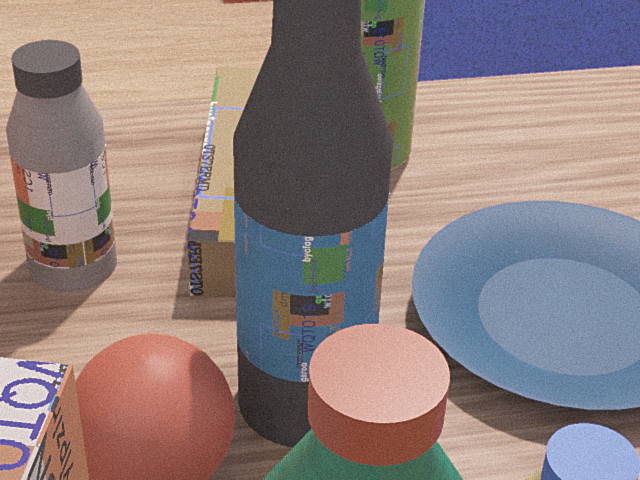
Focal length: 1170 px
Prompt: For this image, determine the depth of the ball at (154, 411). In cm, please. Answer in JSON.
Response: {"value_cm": 43.3}

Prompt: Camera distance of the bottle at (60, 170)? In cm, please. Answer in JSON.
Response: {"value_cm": 53.1}

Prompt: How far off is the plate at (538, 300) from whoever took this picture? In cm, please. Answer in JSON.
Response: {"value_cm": 57.4}

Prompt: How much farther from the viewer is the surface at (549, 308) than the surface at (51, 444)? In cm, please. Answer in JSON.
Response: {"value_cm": 27.8}

